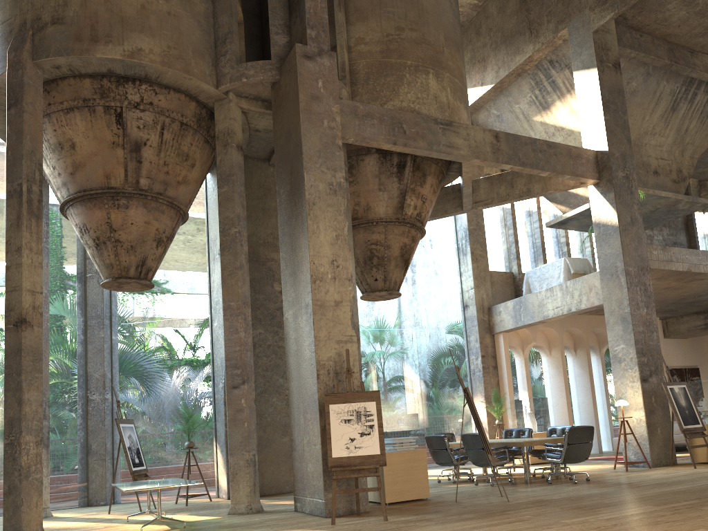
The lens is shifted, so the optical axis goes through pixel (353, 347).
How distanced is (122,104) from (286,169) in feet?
8.42

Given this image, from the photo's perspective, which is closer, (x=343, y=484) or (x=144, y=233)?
(x=343, y=484)

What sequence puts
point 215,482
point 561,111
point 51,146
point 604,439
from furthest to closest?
point 604,439 → point 215,482 → point 561,111 → point 51,146

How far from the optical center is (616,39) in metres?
12.7

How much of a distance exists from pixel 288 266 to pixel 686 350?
15.8m

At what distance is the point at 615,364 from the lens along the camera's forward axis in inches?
470

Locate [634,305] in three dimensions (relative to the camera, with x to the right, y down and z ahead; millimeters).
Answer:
(5393, -803, 11689)

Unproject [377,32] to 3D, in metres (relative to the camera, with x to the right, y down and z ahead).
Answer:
(0.42, -5.48, 10.58)

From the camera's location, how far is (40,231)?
8085 millimetres

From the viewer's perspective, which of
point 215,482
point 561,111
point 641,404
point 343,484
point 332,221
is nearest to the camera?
point 343,484

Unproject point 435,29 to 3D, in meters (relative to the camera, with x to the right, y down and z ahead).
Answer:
(1.49, -5.80, 11.06)

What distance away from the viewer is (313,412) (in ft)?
26.1

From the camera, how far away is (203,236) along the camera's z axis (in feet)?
162

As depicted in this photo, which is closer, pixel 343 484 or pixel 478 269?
pixel 343 484

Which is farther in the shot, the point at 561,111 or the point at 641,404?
the point at 561,111

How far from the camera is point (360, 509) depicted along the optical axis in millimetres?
7834

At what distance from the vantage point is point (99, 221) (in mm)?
9299

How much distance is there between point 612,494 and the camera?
7.89 m

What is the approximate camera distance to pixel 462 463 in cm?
1111

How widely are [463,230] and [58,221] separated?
123 feet

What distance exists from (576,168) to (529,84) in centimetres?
406

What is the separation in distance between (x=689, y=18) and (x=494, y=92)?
14.5ft

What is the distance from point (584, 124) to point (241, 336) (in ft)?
28.4
